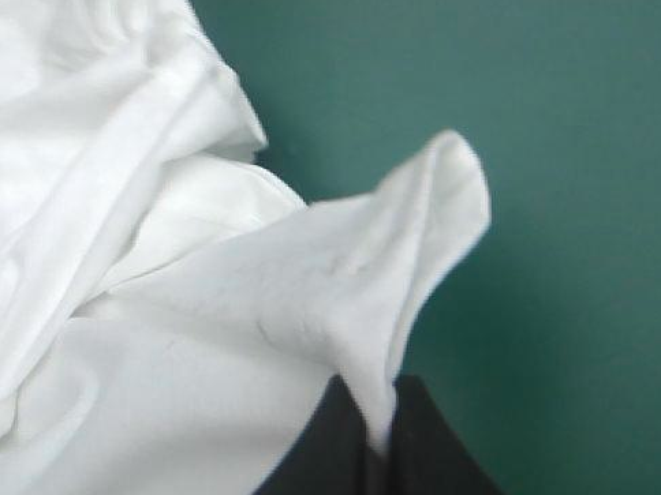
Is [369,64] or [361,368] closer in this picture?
[361,368]

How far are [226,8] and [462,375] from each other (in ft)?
0.584

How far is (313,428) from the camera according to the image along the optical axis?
3.83 inches

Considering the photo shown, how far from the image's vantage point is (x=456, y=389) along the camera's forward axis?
0.876ft

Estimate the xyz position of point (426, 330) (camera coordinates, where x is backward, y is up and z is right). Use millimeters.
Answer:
(-269, -34, 39)

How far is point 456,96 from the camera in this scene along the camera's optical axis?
0.864ft

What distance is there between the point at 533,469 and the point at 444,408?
0.041 metres

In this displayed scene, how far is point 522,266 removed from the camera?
0.260 m

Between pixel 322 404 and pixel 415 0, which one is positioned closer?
pixel 322 404

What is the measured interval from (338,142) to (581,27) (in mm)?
103

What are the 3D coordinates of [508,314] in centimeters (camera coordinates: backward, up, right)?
(-26.2, -2.6, 7.0)

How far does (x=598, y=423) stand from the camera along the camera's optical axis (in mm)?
255

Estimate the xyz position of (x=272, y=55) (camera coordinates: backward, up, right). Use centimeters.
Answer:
(-27.8, 7.9, -2.4)

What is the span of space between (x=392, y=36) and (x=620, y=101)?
9.1 centimetres

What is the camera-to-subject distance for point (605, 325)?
25.4 centimetres

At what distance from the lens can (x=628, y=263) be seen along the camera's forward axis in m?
0.252

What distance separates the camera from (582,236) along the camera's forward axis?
255 millimetres

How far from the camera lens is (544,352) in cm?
25.9

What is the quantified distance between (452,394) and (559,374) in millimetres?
42

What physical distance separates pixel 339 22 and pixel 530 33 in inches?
2.96

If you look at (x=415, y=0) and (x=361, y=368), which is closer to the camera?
(x=361, y=368)
